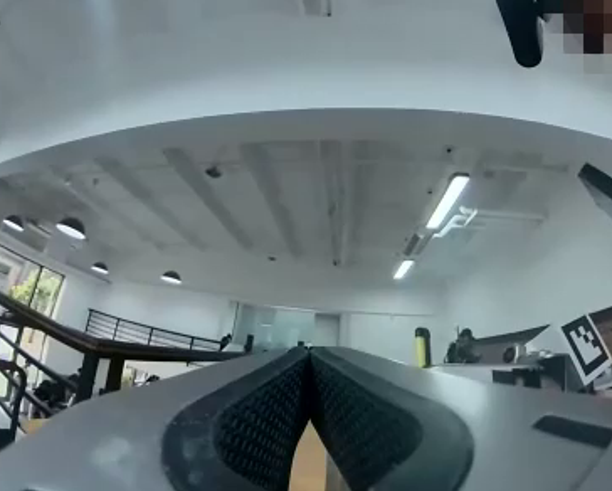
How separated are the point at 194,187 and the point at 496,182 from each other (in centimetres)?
496.7

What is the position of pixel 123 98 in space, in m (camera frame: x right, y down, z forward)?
(-1.427, -1.124, 1.527)

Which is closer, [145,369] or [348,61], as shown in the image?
[348,61]

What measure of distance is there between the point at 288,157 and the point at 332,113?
258.2 centimetres

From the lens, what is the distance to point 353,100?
110.3 centimetres

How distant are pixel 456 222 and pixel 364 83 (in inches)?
104.52

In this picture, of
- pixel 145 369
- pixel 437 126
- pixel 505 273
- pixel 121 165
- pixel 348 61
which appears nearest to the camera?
pixel 437 126

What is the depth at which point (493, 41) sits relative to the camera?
4.112 ft

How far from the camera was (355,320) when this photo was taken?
658.6 cm

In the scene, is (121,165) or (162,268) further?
(162,268)

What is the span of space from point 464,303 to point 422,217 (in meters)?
2.473

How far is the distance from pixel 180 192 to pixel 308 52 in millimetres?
4447

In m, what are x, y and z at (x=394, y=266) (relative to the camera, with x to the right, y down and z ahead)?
(2.429, 0.598, 6.814)

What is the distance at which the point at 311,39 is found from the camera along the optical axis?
4.712 feet

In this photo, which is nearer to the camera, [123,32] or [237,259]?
[123,32]

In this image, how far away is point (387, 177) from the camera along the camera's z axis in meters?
3.602

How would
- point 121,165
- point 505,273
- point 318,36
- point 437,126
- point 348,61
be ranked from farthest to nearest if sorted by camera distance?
point 121,165 > point 505,273 > point 318,36 > point 348,61 > point 437,126

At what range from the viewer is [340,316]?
689.0 cm

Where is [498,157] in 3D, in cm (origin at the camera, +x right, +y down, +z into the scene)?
(235.4, -103.5, 255.2)

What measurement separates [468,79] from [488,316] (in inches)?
182.10

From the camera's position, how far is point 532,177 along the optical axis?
259.7 cm

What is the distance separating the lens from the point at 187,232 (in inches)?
258.27

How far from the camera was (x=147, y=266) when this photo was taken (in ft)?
24.761
